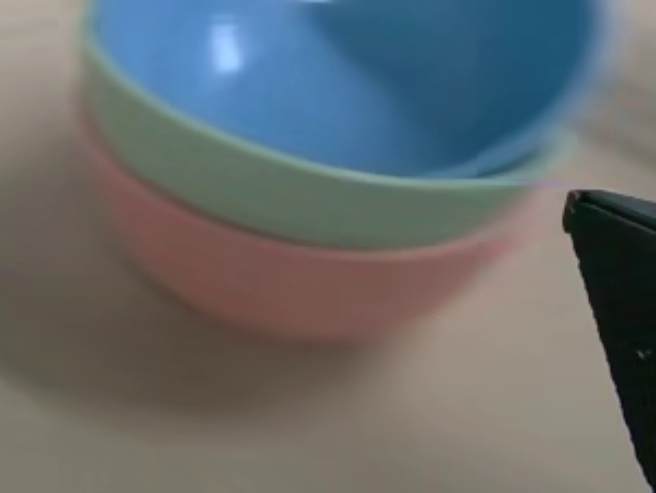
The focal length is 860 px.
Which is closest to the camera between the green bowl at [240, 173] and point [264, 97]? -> The green bowl at [240, 173].
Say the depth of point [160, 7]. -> 24.8 cm.
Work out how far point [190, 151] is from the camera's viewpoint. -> 19.0 cm.
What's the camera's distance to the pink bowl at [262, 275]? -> 20.7 cm.
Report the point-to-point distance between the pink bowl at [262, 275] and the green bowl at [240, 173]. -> 3.0 cm.
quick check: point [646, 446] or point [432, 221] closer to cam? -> Point [646, 446].
